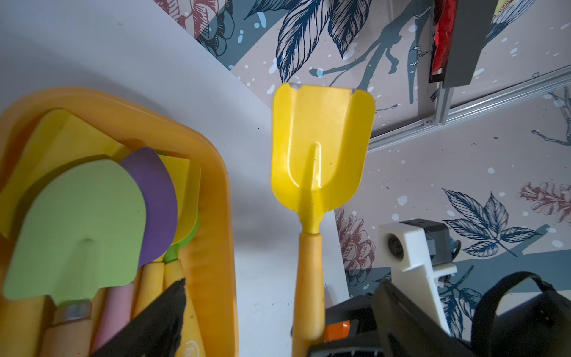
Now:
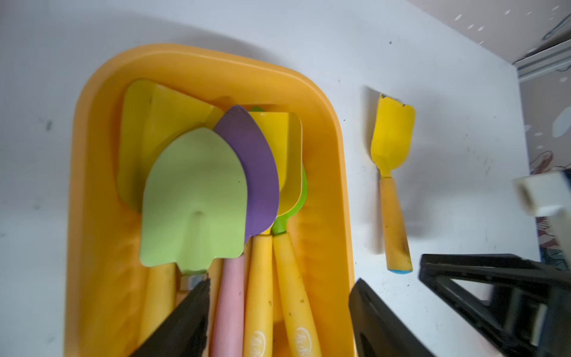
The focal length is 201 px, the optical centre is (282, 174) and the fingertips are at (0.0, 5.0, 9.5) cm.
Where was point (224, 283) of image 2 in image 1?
[107, 312]
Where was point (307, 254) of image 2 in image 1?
[195, 280]
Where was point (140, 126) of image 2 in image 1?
[43, 147]
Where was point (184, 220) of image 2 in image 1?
[69, 247]
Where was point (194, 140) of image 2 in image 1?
[97, 169]
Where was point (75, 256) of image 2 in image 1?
out of view
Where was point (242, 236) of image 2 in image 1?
[136, 262]
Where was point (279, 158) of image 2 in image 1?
[179, 193]
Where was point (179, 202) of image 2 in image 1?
[67, 228]
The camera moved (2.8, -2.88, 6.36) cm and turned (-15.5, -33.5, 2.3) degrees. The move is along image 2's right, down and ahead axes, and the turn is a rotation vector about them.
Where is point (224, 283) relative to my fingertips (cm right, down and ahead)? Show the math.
In image 1: (107, 312)
Lens distortion: small
Without the rotation = (107, 312) rotated by (15.5, 33.5, -2.3) degrees = (267, 225)
Disparity in y = 225 - 283 = -58 px
Pixels from centre = 225 - 174 = 51 px
Depth = (focal length × move down - pixels from centre × move ahead) / disparity = (201 × (-2.88) - 51 × 6.36) / (-58) = (-578.88 - 324.36) / (-58) = -903.24 / (-58) = 15.6 cm
Right of the camera ≈ -4.5 cm
Down from the camera ≈ 7.9 cm
From the fingertips = (right, down, depth) - fingertips = (-4.5, 7.9, 15.6) - (0.0, 5.0, 9.5) = (-4.5, 2.9, 6.1) cm
Would closing now pinch that exact spot? no
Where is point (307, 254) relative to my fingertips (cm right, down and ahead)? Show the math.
In image 1: (195, 280)
Lens distortion: small
Without the rotation = (195, 280) rotated by (15.5, 33.5, -2.3) degrees = (323, 213)
Disparity in y = 213 - 254 = -41 px
Pixels from centre = 213 - 174 = 39 px
Depth = (focal length × move down - pixels from centre × move ahead) / disparity = (201 × (-2.88) - 39 × 6.36) / (-41) = (-578.88 - 248.04) / (-41) = -826.92 / (-41) = 20.2 cm
Right of the camera ≈ 2.6 cm
Down from the camera ≈ 7.5 cm
From the fingertips = (right, down, depth) - fingertips = (2.6, 7.5, 20.2) - (0.0, 5.0, 9.5) = (2.6, 2.5, 10.7) cm
Would closing now pinch that exact spot? no
